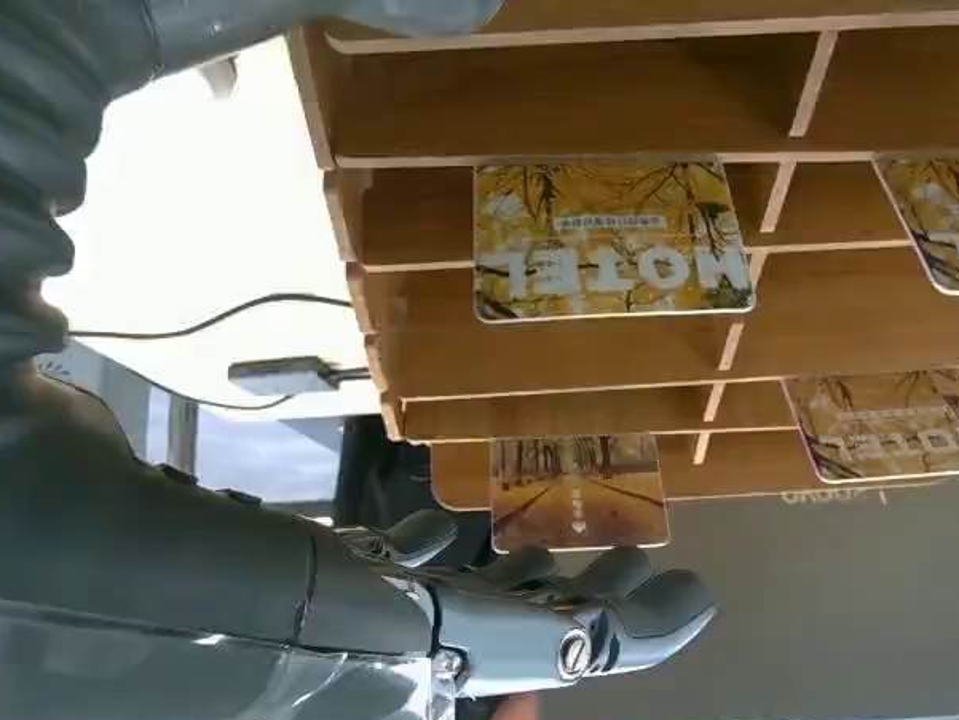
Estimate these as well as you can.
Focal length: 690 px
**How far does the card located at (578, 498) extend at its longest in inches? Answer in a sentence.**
I make the card located at (578, 498) about 2.1 inches.

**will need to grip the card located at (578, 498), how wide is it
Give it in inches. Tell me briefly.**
Best guess: 1.5 inches.

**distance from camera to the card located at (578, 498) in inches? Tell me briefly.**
8.6 inches or so.

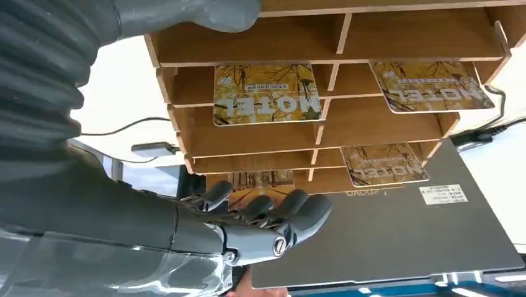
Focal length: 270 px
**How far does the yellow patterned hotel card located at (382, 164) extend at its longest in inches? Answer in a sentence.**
I make the yellow patterned hotel card located at (382, 164) about 2.1 inches.

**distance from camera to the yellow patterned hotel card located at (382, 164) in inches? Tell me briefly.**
7.7 inches or so.

